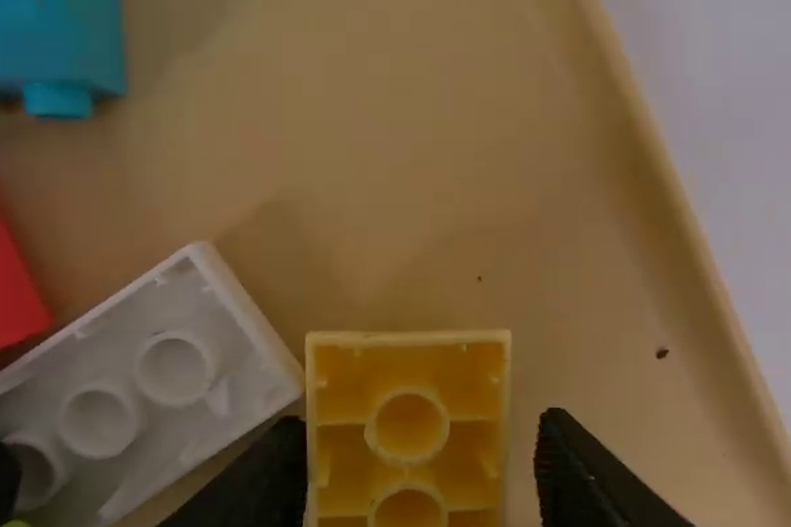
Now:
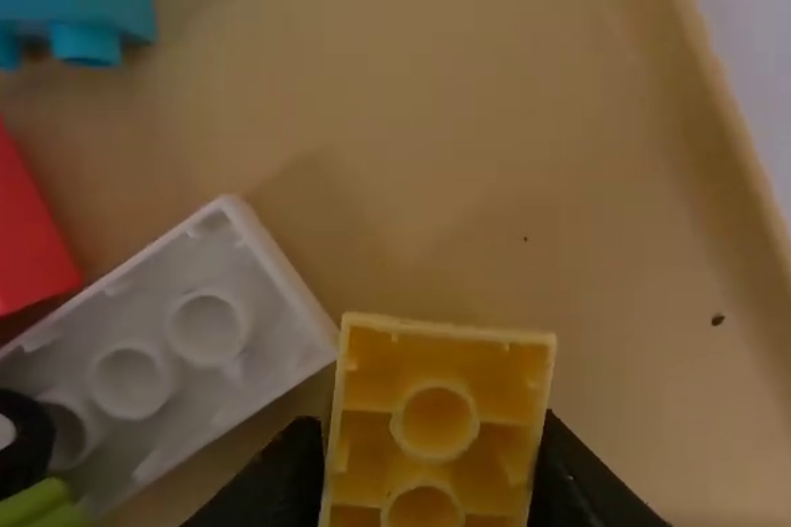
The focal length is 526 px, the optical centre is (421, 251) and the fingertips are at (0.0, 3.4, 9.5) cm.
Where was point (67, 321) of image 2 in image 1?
[38, 363]
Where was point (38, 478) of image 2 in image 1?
[3, 520]
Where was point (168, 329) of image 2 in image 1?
[136, 370]
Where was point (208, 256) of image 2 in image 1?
[175, 301]
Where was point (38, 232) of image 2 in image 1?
[10, 280]
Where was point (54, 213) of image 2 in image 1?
[27, 260]
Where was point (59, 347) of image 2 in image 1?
[29, 390]
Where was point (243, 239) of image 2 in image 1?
[209, 284]
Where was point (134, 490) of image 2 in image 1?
out of view
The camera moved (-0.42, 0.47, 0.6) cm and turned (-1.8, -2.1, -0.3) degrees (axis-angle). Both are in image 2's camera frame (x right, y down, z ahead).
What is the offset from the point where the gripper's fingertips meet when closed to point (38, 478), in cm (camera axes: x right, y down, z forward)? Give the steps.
Same point in image 1: (3, 520)
Lens distortion: small, but the point shifts too little to triangulate reliably
Depth by eye ≈ 8.0 cm
Right of the camera = (x - centre x) × depth / focal length = (38 - 421) × 8.0 / 526 = -5.8 cm
Down from the camera = (y - centre y) × depth / focal length = (478 - 251) × 8.0 / 526 = 3.5 cm
From the fingertips = (right, down, depth) - fingertips = (-5.8, 3.5, 8.0) - (0.0, 3.4, 9.5) = (-5.8, 0.1, -1.5) cm
Between the fingers? no
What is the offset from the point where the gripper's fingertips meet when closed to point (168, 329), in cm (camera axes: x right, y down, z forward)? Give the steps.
Same point in image 1: (136, 370)
Lens distortion: small
Without the rotation = (136, 370) rotated by (1.8, 2.1, 0.3) degrees = (162, 349)
Parallax in y = 349 - 329 = 20 px
Pixels from centre = 349 - 251 = 98 px
Depth = (focal length × move down - pixels from centre × move ahead) / parallax = (526 × 0.47 - 98 × 0.6) / 20 = (247.22 - 58.8) / 20 = 188.42 / 20 = 9.4 cm
Right of the camera = (x - centre x) × depth / focal length = (168 - 421) × 9.4 / 526 = -4.5 cm
Down from the camera = (y - centre y) × depth / focal length = (329 - 251) × 9.4 / 526 = 1.4 cm
From the fingertips = (right, down, depth) - fingertips = (-4.5, 1.4, 9.4) - (0.0, 3.4, 9.5) = (-4.5, -2.0, -0.1) cm
Between the fingers? no
